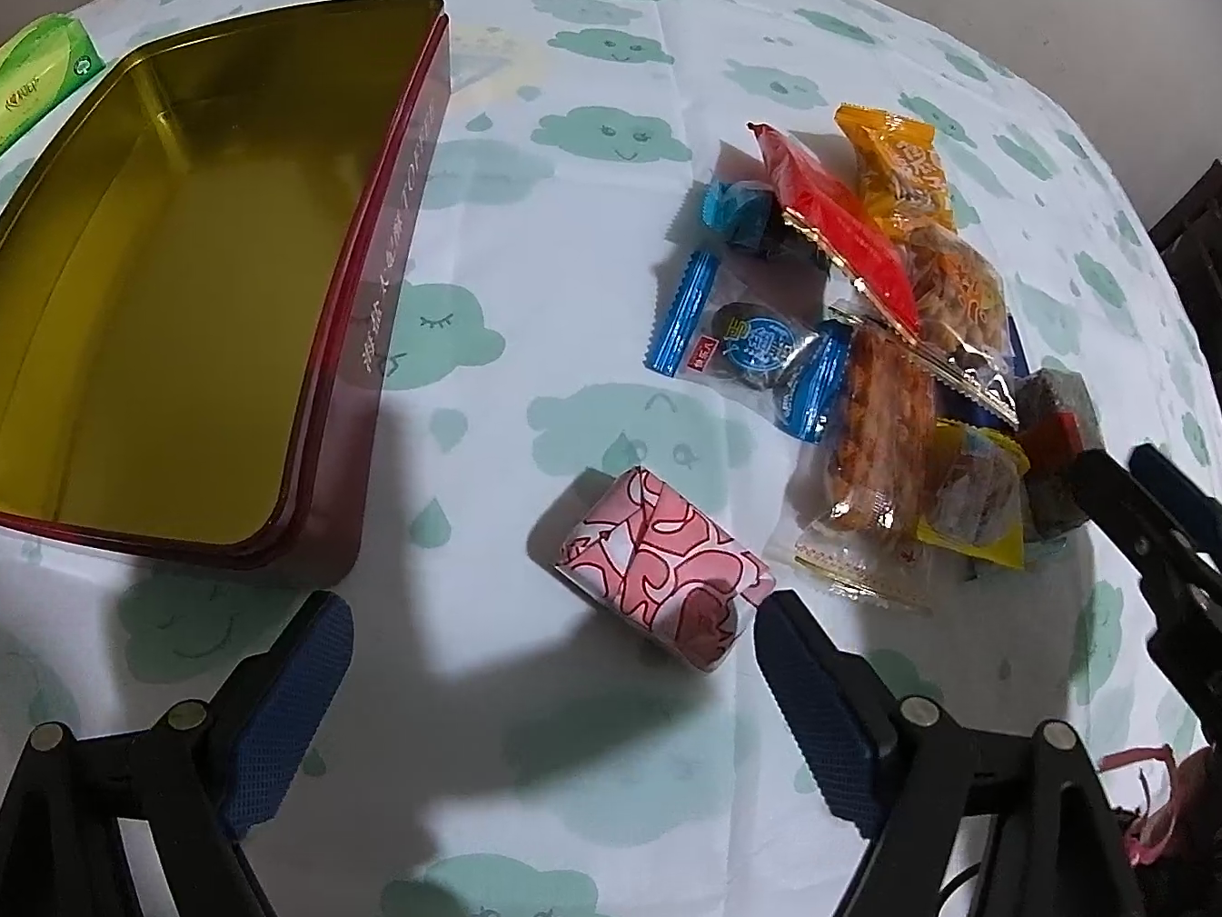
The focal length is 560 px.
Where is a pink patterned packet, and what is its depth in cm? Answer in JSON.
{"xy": [647, 551], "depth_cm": 12.9}
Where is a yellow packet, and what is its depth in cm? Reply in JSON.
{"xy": [904, 182], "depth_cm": 19.9}
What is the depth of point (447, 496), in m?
0.156
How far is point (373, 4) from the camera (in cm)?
18.1
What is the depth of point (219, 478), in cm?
15.2
